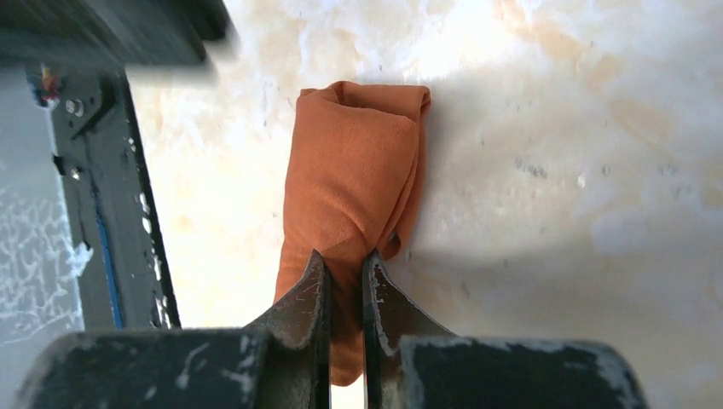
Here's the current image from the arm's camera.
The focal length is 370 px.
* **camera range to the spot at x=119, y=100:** 27 centimetres
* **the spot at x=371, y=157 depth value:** 13 centimetres
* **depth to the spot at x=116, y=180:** 28 centimetres
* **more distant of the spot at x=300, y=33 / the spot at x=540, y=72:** The spot at x=300, y=33
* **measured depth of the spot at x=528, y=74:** 13 centimetres
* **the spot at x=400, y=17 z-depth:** 15 centimetres
